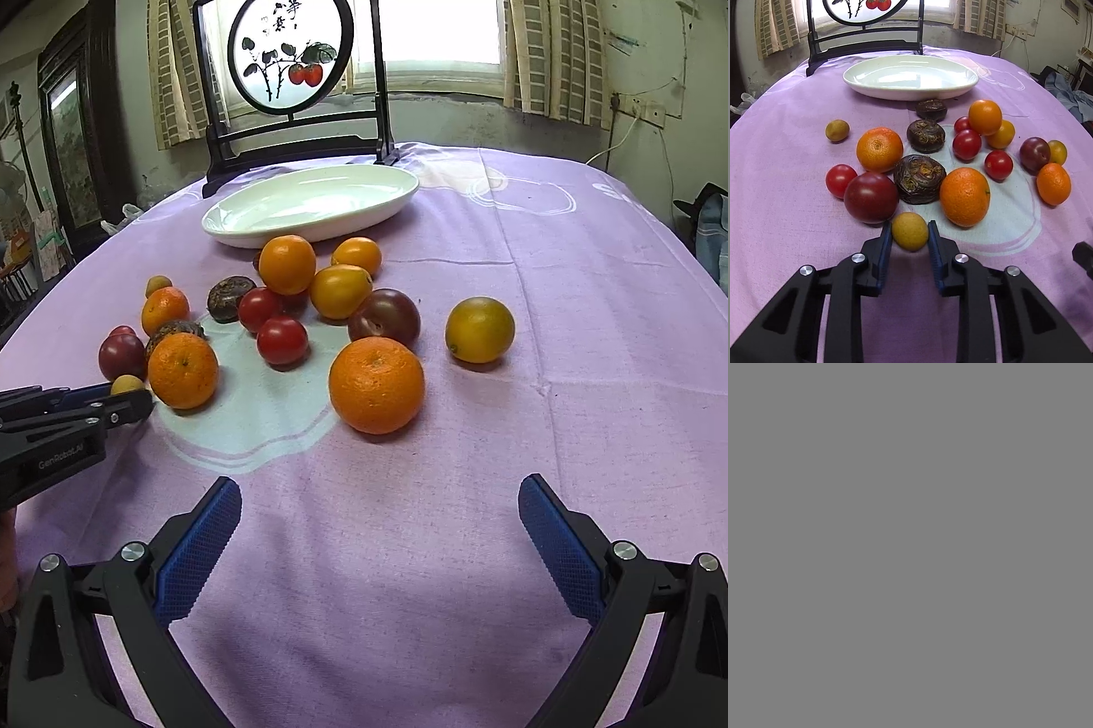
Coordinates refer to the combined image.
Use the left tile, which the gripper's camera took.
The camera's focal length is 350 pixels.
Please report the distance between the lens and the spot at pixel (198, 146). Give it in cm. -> 113.5 cm
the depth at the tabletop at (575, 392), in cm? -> 16.6 cm
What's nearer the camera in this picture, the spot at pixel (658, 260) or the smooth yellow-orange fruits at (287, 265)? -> the smooth yellow-orange fruits at (287, 265)
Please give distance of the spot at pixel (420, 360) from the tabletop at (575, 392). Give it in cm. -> 9.2 cm
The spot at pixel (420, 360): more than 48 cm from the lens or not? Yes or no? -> no
